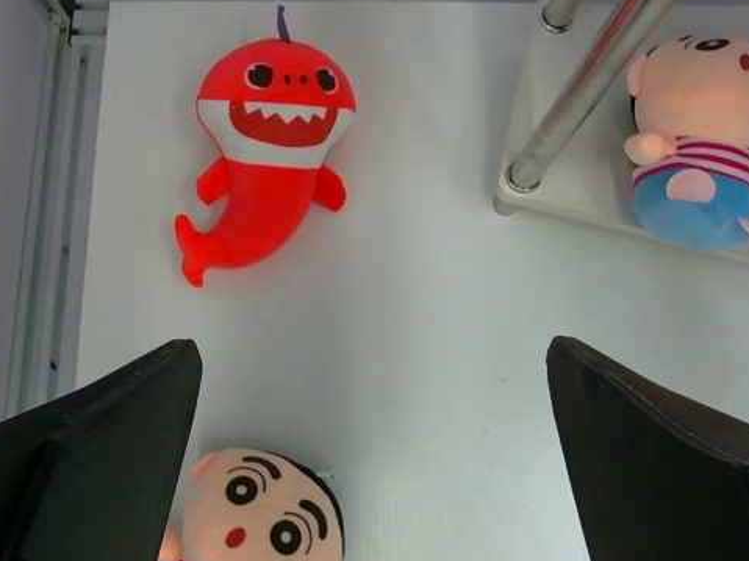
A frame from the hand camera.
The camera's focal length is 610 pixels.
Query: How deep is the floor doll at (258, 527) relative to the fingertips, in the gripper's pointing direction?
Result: 5 cm
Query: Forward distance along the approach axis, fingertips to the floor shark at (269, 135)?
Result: 32 cm
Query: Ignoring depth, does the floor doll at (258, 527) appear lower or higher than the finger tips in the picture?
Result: lower
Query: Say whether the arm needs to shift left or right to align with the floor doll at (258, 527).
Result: left
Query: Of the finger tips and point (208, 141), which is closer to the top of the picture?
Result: point (208, 141)
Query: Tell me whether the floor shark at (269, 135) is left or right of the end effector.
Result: left
